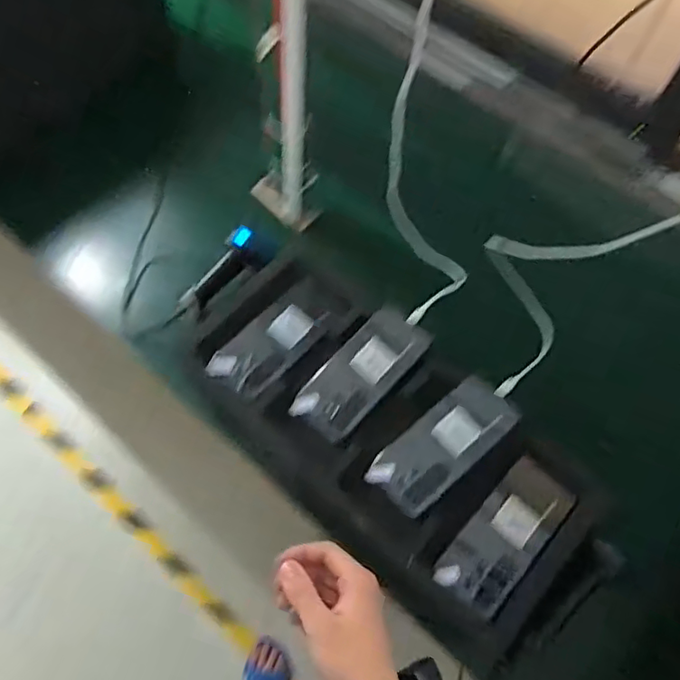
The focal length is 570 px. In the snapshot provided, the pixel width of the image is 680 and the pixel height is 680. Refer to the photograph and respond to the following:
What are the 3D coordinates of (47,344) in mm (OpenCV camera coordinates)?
(-811, 14, 1572)

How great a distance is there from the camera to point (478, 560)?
59.6cm

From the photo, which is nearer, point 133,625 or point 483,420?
point 483,420

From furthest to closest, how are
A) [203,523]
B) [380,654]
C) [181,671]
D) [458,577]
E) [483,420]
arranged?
[203,523]
[181,671]
[483,420]
[458,577]
[380,654]

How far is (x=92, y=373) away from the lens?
155.6cm

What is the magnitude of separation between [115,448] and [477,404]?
1.181m

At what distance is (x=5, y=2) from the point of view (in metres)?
0.853

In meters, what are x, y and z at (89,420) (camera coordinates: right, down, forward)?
(-0.678, 0.219, 1.531)

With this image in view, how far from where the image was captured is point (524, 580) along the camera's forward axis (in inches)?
23.53

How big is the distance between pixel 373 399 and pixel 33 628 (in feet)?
3.935

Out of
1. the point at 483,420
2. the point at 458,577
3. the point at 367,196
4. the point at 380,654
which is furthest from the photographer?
the point at 367,196

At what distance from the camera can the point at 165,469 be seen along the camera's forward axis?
1536mm

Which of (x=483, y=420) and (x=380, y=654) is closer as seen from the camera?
(x=380, y=654)

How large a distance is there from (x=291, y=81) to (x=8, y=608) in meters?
1.367

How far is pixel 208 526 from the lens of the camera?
1501 millimetres

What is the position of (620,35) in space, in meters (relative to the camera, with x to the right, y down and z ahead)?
(0.211, -0.229, 0.426)

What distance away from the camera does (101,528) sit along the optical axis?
145.8 cm

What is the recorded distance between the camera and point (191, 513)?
1513 mm

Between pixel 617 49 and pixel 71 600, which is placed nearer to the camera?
pixel 617 49

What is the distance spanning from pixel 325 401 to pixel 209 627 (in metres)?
0.996

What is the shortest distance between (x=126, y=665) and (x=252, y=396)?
1.013 meters

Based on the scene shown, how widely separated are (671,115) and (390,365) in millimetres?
370

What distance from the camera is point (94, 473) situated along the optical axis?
148.8cm
